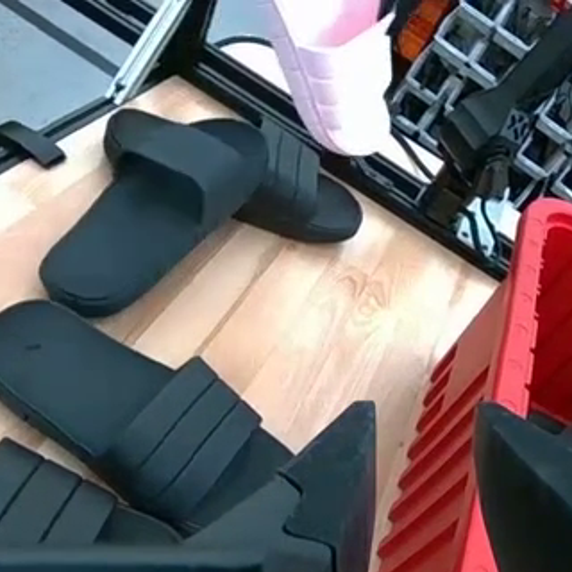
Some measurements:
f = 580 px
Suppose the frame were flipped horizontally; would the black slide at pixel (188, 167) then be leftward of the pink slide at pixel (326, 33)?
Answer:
no
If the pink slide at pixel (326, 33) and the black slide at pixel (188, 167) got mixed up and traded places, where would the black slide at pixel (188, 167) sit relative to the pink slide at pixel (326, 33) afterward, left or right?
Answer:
right
